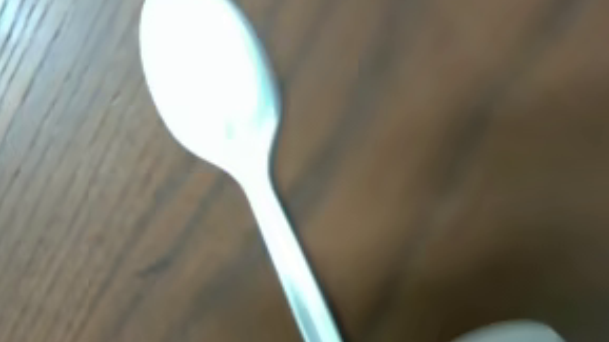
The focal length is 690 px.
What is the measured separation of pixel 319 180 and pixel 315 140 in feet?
0.044

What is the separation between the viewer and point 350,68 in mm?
227

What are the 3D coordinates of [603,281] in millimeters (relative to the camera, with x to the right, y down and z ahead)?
(106, 40, 256)

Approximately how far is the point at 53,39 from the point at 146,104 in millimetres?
35

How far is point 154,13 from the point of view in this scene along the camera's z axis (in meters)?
0.212

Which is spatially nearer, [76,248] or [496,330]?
[76,248]

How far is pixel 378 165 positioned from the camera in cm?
23.4

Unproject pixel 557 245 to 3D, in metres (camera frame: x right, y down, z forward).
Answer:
(0.088, 0.027, 0.250)

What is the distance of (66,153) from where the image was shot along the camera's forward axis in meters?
0.216

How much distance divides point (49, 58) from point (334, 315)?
0.421ft

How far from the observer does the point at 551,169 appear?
0.803 feet

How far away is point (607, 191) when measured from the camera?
0.250 m

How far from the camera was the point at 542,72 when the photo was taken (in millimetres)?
238

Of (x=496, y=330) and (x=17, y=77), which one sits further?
(x=496, y=330)

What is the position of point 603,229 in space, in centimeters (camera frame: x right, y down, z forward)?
(10.4, 2.1, 25.2)

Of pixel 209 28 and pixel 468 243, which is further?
pixel 468 243

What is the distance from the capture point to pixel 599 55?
0.240 metres

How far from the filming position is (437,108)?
0.234 metres

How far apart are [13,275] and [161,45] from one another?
91 mm

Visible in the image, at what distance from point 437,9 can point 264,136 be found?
0.068 m
